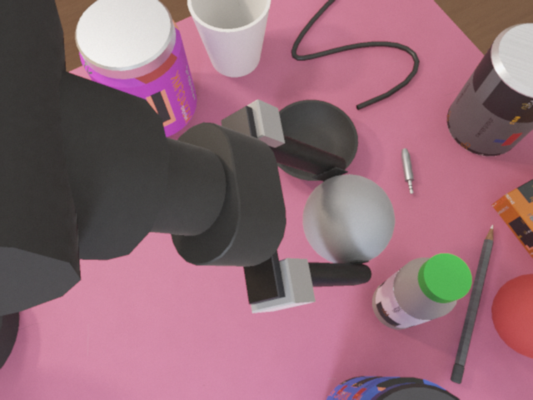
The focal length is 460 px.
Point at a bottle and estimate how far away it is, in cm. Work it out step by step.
Location: (421, 291)
Edges: (411, 260), (431, 319)
Size in the image = √((431 − 411)² + (319 − 260)²) = 62 px
Real size ≈ 4.2 cm
Depth = focal length × real size ÷ size in the image = 460 × 4.2 ÷ 62 = 31.2 cm
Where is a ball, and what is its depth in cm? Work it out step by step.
Location: (348, 219)
Edges: (303, 223), (393, 213)
Size in the image = √((393 − 303)² + (223 − 213)²) = 91 px
Real size ≈ 6.3 cm
Depth = focal length × real size ÷ size in the image = 460 × 6.3 ÷ 91 = 31.8 cm
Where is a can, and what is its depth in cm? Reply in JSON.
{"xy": [496, 97], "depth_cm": 38.1}
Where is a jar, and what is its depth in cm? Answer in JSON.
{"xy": [139, 56], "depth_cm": 36.4}
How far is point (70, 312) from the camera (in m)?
0.41
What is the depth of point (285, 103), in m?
0.48
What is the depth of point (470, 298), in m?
0.41
